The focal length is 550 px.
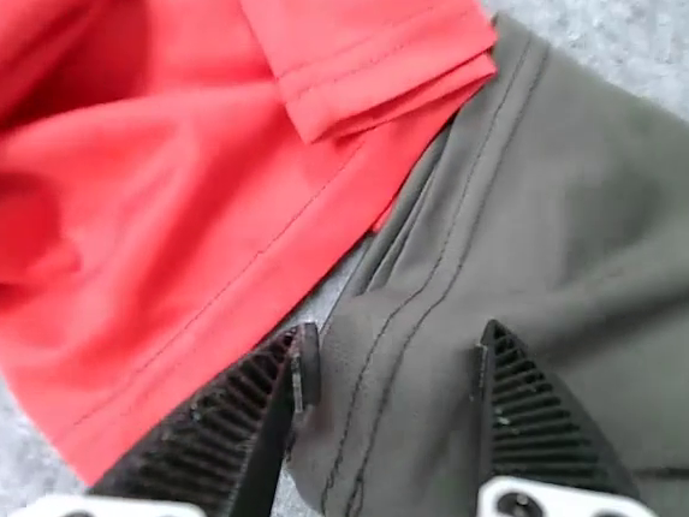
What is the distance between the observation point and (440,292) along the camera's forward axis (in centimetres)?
14.5

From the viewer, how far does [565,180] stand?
151 millimetres

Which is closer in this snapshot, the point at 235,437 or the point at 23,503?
the point at 235,437

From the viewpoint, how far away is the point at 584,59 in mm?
175

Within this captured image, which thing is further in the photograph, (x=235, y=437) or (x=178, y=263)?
(x=178, y=263)

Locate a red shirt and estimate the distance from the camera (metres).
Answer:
(149,149), 0.138 metres

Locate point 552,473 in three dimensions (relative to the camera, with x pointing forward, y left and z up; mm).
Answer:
(85, -32, -33)

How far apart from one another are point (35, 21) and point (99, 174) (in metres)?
0.04

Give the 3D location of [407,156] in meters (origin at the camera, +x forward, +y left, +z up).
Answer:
(0.158, -0.018, 0.029)

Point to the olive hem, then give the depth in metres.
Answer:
[570,209], 0.149 metres

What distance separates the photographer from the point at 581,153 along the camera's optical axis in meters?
0.15

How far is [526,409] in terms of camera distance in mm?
99

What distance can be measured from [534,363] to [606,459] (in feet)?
0.09

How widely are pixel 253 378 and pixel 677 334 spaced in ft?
0.38

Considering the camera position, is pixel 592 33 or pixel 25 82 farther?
pixel 592 33

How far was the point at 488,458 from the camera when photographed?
8.7cm

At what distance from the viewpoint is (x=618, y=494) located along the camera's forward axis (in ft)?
0.26

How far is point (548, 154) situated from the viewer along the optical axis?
0.508 feet

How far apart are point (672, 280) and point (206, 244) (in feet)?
0.41
